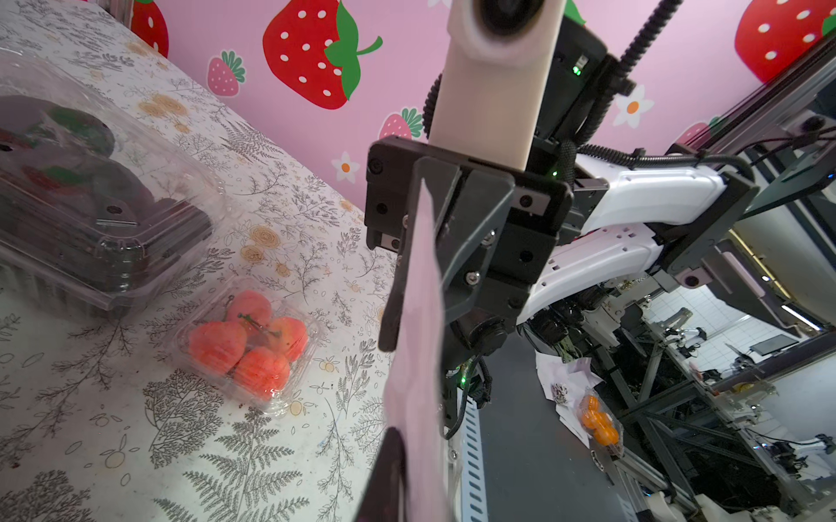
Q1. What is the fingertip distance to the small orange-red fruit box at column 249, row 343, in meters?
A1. It measures 0.194 m.

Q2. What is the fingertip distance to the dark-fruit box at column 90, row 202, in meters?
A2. It measures 0.247 m.

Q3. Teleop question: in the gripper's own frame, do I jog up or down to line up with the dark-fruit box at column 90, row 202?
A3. Shift up.

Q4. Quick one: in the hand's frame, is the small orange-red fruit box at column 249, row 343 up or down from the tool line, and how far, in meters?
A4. You'd move 0.070 m down.

